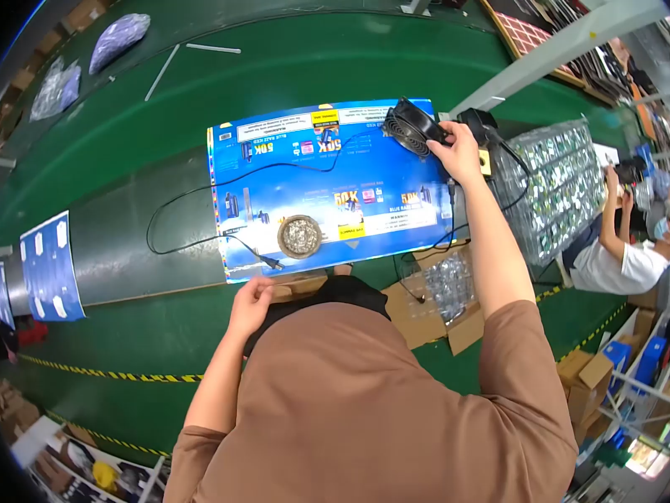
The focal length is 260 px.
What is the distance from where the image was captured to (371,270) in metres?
1.225

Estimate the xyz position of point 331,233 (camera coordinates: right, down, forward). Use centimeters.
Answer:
(-0.8, -4.1, 57.1)

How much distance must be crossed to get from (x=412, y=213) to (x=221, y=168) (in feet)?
1.495

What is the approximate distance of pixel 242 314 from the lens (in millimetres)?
419

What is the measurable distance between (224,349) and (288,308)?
0.145 metres

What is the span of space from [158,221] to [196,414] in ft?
1.486

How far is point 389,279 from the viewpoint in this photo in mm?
1237

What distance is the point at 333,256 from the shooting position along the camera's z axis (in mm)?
572

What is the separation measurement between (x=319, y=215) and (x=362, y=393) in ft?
1.331

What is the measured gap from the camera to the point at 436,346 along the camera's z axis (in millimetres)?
1323

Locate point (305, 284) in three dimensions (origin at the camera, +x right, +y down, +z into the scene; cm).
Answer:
(-12.4, 13.9, 107.4)

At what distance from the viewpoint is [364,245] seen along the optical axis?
1.917ft

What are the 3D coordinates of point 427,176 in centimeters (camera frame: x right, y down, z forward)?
(22.2, -18.3, 58.0)

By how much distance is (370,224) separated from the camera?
0.573 m

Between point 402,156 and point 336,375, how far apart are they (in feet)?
1.623

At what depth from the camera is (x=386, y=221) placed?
577 mm

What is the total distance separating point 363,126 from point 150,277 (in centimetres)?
66.1

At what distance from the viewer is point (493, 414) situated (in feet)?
0.558
